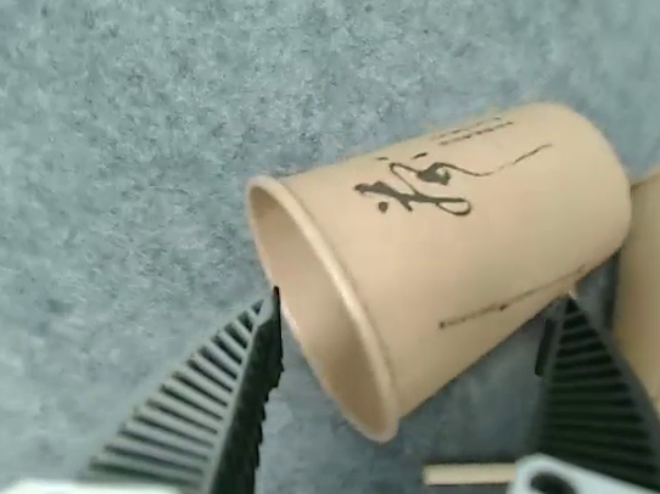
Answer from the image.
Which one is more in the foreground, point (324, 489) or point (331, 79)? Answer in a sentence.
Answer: It's point (324, 489).
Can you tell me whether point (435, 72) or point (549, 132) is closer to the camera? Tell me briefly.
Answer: Point (549, 132), I think.
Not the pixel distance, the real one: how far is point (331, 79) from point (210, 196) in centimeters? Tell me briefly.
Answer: 6.0 centimeters or so.
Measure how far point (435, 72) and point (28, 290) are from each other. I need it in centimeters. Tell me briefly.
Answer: Approximately 15.4 centimeters.
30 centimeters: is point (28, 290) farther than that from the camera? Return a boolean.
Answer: False
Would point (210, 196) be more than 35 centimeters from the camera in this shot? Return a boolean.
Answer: False
